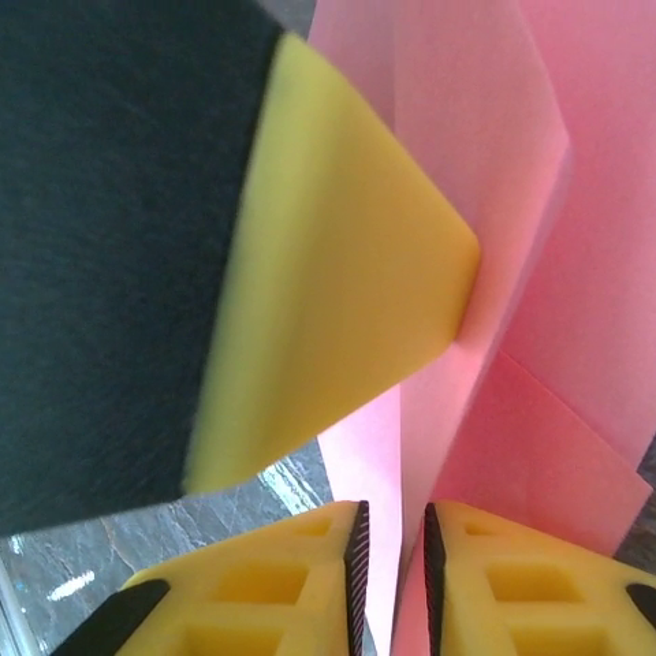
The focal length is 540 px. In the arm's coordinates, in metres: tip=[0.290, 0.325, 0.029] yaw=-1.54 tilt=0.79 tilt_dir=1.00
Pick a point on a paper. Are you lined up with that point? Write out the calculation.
Paper: at (637, 205)
Spot straight below the gripper: (400, 523)
Gap right in the image: about 0.037 m
Gap up in the image: about 0.053 m
Image right, in the arm's axes = (cos(yaw), sin(yaw)) = (cos(-1.54), sin(-1.54)) = (0.031, -1.000)
Image up, in the arm's axes = (-sin(yaw), cos(yaw)) = (1.000, 0.031)
Move = gap right * image right + gap up * image up = 0.037 * (0.031, -1.000) + 0.053 * (1.000, 0.031) = (0.054, -0.035) m
Target = tip + move = (0.290, 0.325) + (0.054, -0.035) = (0.344, 0.290) m
Distance to move = sqrt(0.054^2 + (-0.035)^2) = 0.064 m
Lined up (within 0.02 m)? 0.064 >= 0.02, so no
